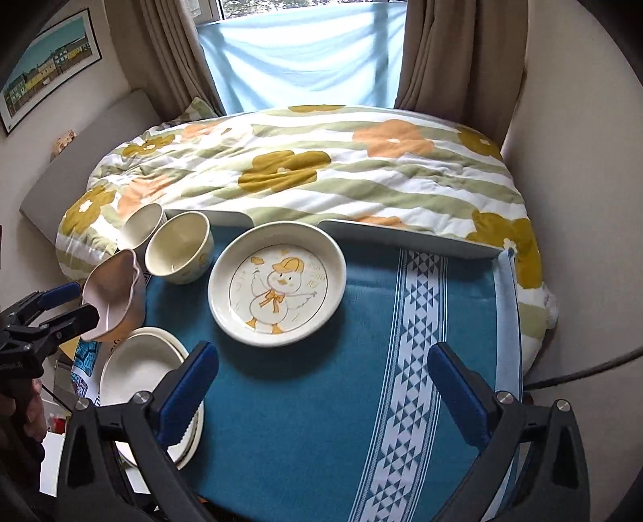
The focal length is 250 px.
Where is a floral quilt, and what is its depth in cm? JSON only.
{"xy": [309, 164], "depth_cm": 66.5}
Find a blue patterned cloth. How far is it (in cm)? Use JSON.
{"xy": [333, 425], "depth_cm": 20.4}
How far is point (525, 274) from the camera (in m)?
0.407
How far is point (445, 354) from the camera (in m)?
0.093
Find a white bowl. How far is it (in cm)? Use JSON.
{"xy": [277, 281], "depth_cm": 29.0}
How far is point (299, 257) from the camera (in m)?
0.304
